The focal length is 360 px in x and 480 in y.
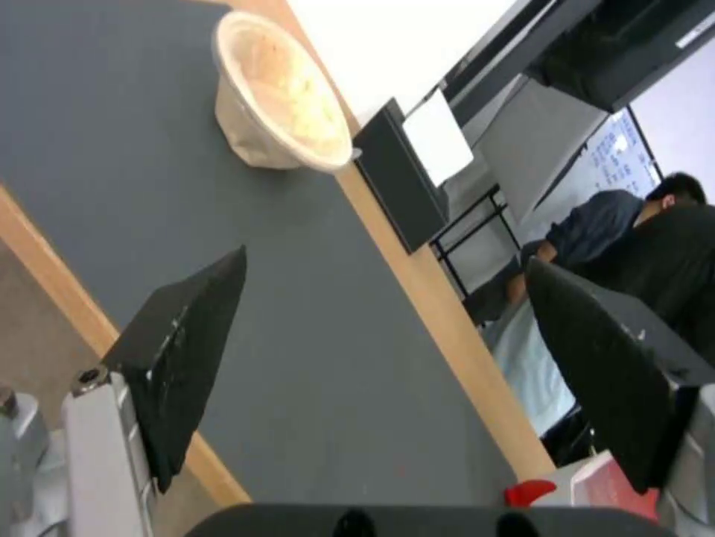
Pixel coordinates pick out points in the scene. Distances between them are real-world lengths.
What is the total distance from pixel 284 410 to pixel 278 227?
156 millimetres

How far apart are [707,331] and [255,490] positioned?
4.322ft

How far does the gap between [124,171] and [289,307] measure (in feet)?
0.533

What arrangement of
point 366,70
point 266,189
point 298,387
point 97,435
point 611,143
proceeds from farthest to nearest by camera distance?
point 611,143 → point 366,70 → point 266,189 → point 298,387 → point 97,435

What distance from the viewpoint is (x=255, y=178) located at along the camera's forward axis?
39.8 centimetres

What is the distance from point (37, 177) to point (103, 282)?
0.060m

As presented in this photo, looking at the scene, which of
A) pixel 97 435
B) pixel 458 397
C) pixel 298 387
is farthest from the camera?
pixel 458 397

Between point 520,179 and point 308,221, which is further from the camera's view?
point 520,179

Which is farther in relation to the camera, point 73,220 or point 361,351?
point 361,351

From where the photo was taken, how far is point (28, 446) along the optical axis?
7.0 centimetres

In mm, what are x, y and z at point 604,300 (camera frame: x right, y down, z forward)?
(64, 6, 92)

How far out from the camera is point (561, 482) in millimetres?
522

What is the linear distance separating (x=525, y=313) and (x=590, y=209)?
2.799 feet

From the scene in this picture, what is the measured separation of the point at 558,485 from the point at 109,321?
585 millimetres

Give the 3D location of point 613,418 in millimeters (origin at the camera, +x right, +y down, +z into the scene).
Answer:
(63, 27, 88)

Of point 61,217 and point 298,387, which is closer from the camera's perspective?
point 61,217

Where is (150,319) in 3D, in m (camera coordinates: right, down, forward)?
(-0.051, 0.009, 0.090)

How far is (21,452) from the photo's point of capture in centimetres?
6.9

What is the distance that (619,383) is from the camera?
8.5 centimetres

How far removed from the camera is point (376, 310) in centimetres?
49.8

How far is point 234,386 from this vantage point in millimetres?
275

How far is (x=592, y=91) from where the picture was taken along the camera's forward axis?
708 millimetres

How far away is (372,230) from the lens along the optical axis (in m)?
0.602
